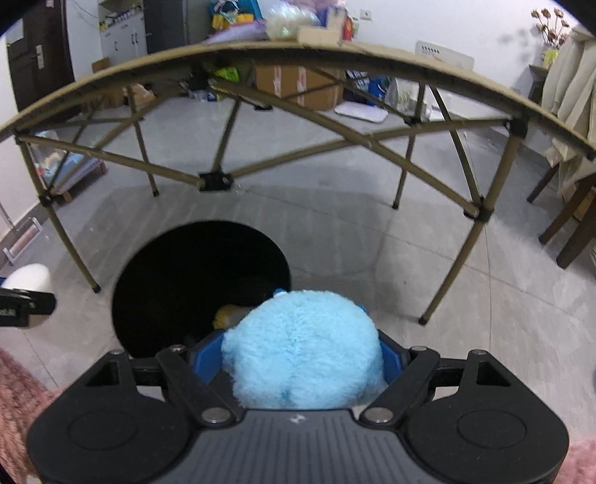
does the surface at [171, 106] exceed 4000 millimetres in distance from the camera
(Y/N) N
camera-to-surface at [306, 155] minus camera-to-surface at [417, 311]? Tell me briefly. Roughly -274 millimetres.
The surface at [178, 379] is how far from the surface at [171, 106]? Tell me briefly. approx 2280 millimetres
